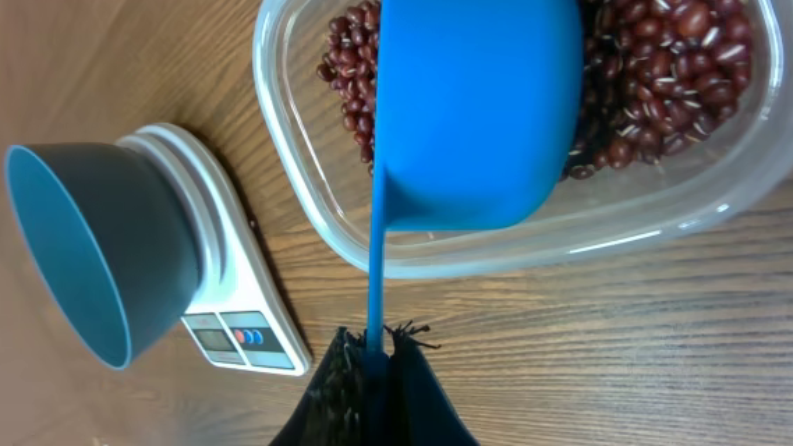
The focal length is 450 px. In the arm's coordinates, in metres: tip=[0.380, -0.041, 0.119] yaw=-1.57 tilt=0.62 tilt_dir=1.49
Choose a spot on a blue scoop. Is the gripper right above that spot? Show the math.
Blue scoop: pixel (480, 22)
Where the gripper would land: (494, 252)
Offset right in the image ≈ -0.002 m
Offset up in the image ≈ 0.065 m
Image right, in the arm's axes = (cos(yaw), sin(yaw)) = (cos(-1.57), sin(-1.57)) = (0.001, -1.000)
Image up, in the arm's axes = (-sin(yaw), cos(yaw)) = (1.000, 0.001)
Move = offset right · image right + offset up · image up = -0.002 · (0.001, -1.000) + 0.065 · (1.000, 0.001) = (0.065, 0.002) m
Goal = tip + move = (0.380, -0.041) + (0.065, 0.002) = (0.445, -0.039) m
Length of the move = √(0.065² + 0.002²) = 0.065 m
Lined up (within 0.02 m)? 0.065 ≥ 0.02, so no
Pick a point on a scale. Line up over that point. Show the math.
Scale: pixel (239, 321)
Where the gripper would land: (494, 252)
Offset right in the image ≈ -0.227 m
Offset up in the image ≈ -0.165 m
Image right, in the arm's axes = (cos(yaw), sin(yaw)) = (cos(-1.57), sin(-1.57)) = (0.001, -1.000)
Image up, in the arm's axes = (-sin(yaw), cos(yaw)) = (1.000, 0.001)
Move = offset right · image right + offset up · image up = -0.227 · (0.001, -1.000) + (-0.165) · (1.000, 0.001) = (-0.165, 0.227) m
Goal = tip + move = (0.380, -0.041) + (-0.165, 0.227) = (0.215, 0.186) m
Length of the move = √((-0.165)² + 0.227²) = 0.281 m
Already lined up (within 0.02 m)? 0.281 ≥ 0.02, so no
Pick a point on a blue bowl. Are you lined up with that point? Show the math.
Blue bowl: pixel (99, 211)
Where the gripper would land: (494, 252)
Offset right in the image ≈ -0.230 m
Offset up in the image ≈ -0.040 m (measured parallel to the ground, though from here the point appears above the landing spot)
Image right, in the arm's axes = (cos(yaw), sin(yaw)) = (cos(-1.57), sin(-1.57)) = (0.001, -1.000)
Image up, in the arm's axes = (-sin(yaw), cos(yaw)) = (1.000, 0.001)
Move = offset right · image right + offset up · image up = -0.230 · (0.001, -1.000) + (-0.040) · (1.000, 0.001) = (-0.040, 0.230) m
Goal = tip + move = (0.380, -0.041) + (-0.040, 0.230) = (0.340, 0.189) m
Length of the move = √((-0.040)² + 0.230²) = 0.233 m
Lined up (within 0.02 m)? 0.233 ≥ 0.02, so no
